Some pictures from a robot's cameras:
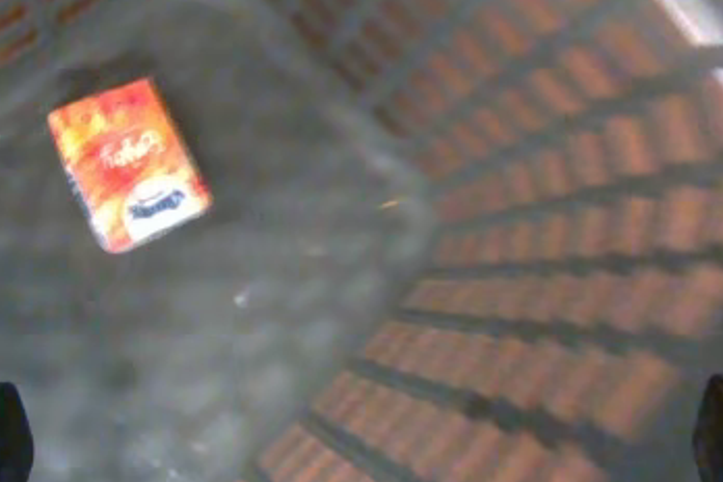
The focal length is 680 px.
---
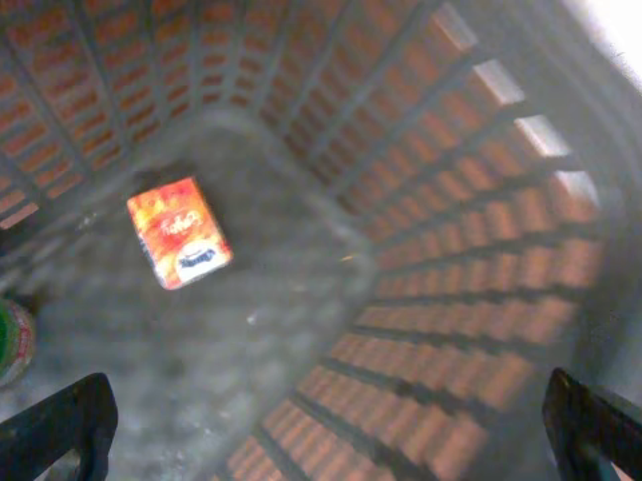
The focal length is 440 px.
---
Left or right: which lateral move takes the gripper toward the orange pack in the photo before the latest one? left
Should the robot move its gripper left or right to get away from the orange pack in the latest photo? right
